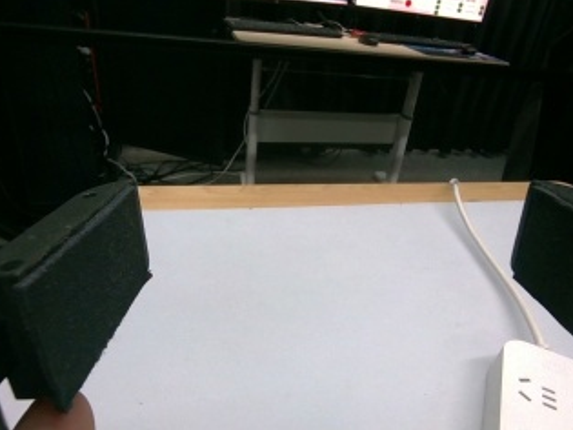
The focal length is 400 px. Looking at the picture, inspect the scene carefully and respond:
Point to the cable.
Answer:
[488,255]

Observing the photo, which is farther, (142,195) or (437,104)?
(437,104)

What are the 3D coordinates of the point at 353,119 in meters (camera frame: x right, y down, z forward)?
(0.351, -0.496, 2.040)

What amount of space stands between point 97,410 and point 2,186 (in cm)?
147.8

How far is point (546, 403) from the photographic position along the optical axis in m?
0.244

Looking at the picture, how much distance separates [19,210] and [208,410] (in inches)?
60.87

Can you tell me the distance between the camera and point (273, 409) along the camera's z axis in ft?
0.853

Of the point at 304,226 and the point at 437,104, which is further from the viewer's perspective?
the point at 437,104

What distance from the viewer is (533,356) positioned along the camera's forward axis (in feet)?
0.909

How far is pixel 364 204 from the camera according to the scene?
1.731ft

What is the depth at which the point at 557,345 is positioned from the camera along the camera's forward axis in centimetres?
32.9

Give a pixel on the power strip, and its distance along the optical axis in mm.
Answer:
[552, 396], 248 mm

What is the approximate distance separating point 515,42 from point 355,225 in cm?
258.3

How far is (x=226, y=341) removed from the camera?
1.002ft

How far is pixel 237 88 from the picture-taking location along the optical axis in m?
2.287

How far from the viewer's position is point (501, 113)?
2.649 m

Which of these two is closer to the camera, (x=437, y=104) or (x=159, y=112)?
(x=159, y=112)

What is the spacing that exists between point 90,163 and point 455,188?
1386 mm

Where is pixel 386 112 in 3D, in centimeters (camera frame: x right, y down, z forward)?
(64.0, -65.6, 249.5)
